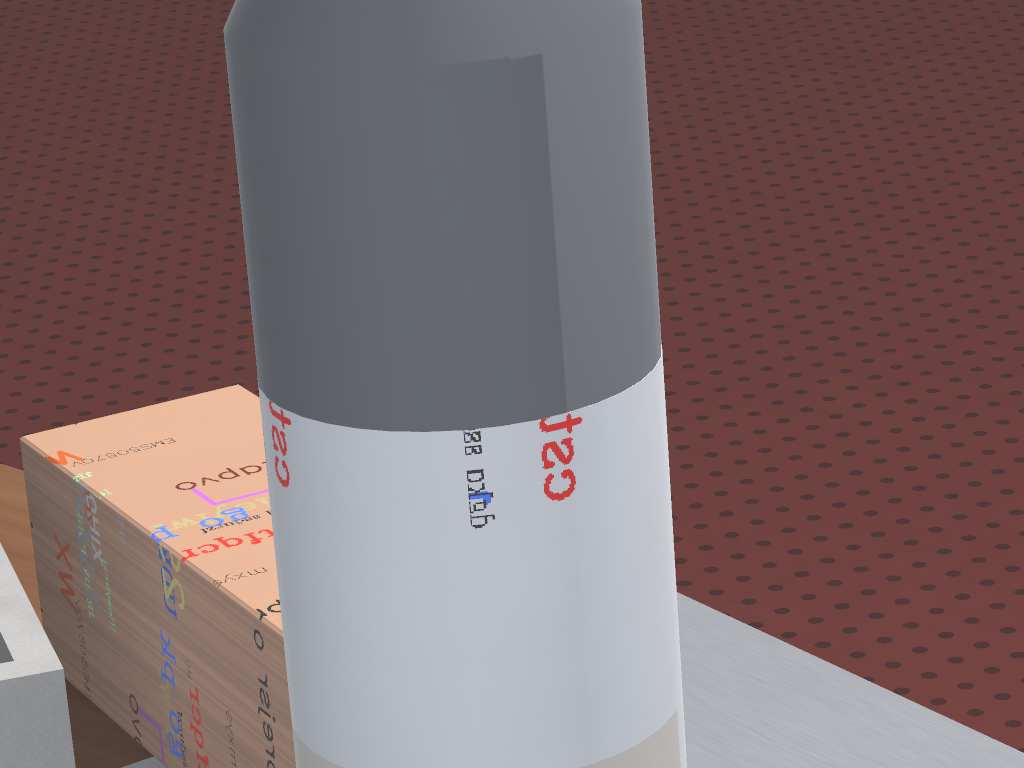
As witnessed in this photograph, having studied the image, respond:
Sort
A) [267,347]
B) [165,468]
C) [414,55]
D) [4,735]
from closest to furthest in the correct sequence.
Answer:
[414,55], [267,347], [4,735], [165,468]

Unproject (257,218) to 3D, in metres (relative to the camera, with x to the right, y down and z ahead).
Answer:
(-0.053, -0.035, 0.751)

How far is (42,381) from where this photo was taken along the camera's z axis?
372.4 cm

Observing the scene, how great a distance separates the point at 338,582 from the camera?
2.504 feet

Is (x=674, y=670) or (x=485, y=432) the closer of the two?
(x=485, y=432)

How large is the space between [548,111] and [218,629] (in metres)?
0.226

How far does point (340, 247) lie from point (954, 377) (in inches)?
112.10

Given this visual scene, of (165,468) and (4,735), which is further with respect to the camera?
(165,468)

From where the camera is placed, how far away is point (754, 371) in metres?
3.599

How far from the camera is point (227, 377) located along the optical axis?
12.121 feet

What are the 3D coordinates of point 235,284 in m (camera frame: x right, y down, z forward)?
(-0.306, -0.110, 3.989)

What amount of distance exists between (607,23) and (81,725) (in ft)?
1.115

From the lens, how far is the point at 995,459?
3.325 meters

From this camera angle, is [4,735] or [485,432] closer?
[485,432]

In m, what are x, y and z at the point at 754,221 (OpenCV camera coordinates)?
(0.274, -0.184, 4.075)

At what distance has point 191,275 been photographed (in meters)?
4.032

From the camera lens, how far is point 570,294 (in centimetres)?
74.0

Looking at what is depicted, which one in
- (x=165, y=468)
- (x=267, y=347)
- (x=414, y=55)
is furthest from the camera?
(x=165, y=468)

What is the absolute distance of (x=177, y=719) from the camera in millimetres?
943

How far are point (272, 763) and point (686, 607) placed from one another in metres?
0.188

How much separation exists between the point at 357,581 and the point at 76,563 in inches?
9.62

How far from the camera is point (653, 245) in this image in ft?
2.514

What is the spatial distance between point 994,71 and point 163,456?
372.2 centimetres
